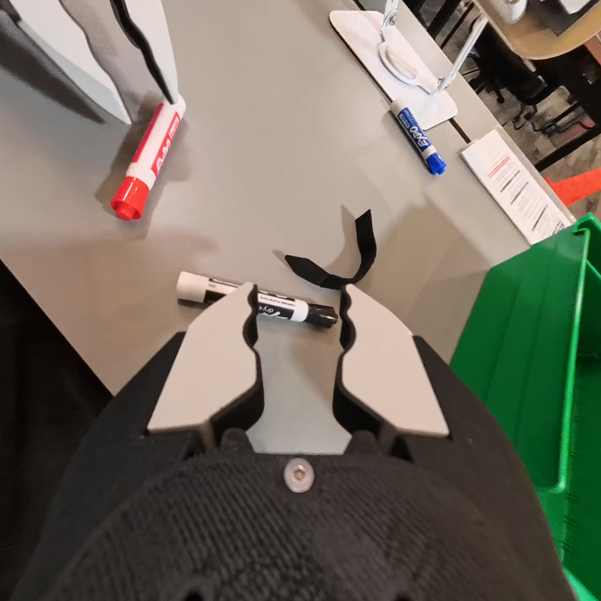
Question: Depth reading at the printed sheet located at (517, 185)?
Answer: around 18in

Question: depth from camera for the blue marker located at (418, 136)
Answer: around 14in

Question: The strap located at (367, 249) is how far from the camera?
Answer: around 10in

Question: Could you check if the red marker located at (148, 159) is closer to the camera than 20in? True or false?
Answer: true

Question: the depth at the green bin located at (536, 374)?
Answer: around 7in

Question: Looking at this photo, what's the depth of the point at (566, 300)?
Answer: around 8in

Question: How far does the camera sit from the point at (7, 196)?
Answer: around 6in

